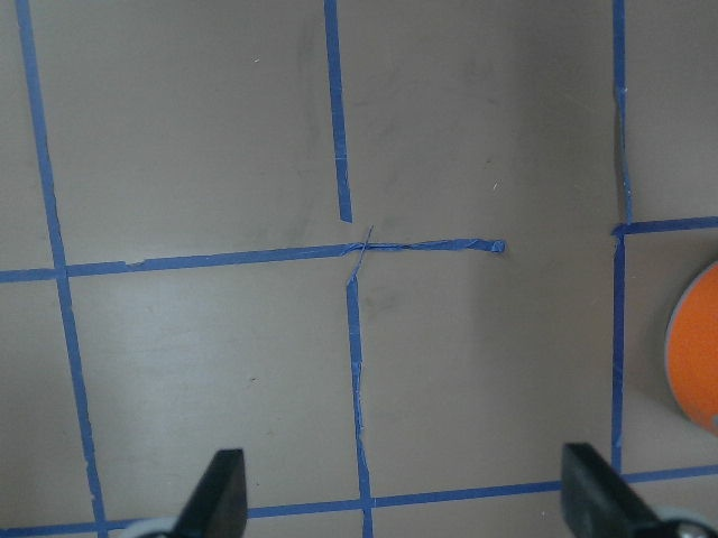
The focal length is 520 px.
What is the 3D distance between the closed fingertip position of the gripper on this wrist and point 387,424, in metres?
0.321

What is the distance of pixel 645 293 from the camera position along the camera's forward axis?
1.521ft

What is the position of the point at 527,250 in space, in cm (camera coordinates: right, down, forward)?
(14.6, -1.8, 45.4)

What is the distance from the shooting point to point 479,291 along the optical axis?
1.500 feet

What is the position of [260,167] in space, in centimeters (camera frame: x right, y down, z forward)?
(-8.3, -8.6, 43.4)

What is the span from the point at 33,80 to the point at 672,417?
628 mm

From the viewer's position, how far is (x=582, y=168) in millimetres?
445

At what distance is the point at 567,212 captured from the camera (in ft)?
1.477

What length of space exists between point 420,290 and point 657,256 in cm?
21.3

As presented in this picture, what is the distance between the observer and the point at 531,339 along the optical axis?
46.6 cm

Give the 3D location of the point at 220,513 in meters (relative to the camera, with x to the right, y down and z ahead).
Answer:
(-0.033, 0.057, 0.121)

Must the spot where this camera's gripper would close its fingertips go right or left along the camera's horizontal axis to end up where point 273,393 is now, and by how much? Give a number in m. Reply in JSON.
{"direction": "left", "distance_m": 0.090}

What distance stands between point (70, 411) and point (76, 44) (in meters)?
0.310

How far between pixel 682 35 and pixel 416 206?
0.866 feet

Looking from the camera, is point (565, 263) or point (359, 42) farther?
point (565, 263)

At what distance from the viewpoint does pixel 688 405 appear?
17.82 inches

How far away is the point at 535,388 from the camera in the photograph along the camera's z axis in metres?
0.473

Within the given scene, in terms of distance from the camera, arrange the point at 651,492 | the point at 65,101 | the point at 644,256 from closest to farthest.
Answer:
the point at 65,101, the point at 644,256, the point at 651,492

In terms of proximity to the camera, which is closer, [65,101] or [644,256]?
[65,101]

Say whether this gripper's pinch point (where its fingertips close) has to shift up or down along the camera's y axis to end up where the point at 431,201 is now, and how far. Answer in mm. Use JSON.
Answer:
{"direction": "up", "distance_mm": 117}

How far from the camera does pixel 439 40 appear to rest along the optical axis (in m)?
0.425

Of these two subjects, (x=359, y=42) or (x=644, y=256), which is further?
(x=644, y=256)

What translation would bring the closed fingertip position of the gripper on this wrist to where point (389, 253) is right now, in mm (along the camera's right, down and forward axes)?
(13, -72, 288)

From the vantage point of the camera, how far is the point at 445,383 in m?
0.468

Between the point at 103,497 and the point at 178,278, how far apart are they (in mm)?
215

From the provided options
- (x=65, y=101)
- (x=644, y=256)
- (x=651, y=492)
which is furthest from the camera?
(x=651, y=492)

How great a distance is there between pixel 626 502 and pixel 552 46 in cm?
40.8
